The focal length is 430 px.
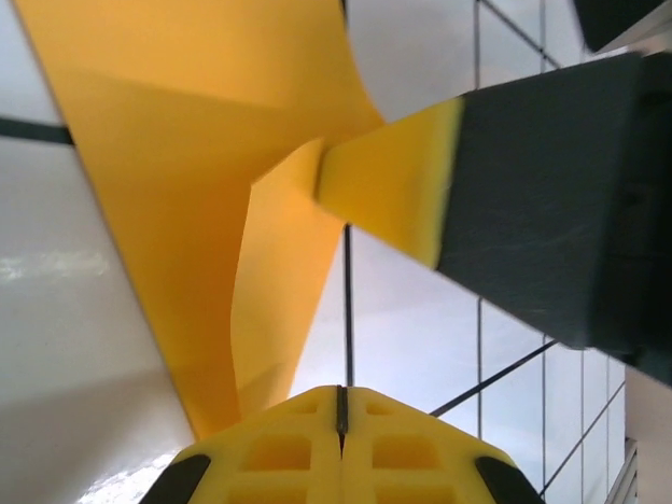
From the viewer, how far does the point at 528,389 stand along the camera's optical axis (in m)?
0.270

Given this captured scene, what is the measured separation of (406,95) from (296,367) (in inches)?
4.45

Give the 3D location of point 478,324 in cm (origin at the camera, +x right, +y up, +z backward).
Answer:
(7.3, -3.7, -21.8)

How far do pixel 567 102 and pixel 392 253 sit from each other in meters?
0.090

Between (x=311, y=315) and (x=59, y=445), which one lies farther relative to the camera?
(x=311, y=315)

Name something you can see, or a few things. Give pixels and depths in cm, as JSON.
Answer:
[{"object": "paper", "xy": [187, 154], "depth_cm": 10.3}]

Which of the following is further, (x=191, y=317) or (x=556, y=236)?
(x=191, y=317)

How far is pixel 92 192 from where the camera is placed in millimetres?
88

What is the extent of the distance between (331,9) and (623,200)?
10.4 centimetres

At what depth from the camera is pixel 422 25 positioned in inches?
6.99

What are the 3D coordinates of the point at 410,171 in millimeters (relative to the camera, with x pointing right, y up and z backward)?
(16, 17, -90)

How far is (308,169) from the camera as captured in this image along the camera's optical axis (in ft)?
0.389

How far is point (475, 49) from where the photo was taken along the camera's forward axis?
0.213 metres

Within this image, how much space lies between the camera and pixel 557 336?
85 millimetres

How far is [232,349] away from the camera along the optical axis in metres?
0.109

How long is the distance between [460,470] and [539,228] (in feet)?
0.158

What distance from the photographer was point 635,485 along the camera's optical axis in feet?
1.837

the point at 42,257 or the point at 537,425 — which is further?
the point at 537,425
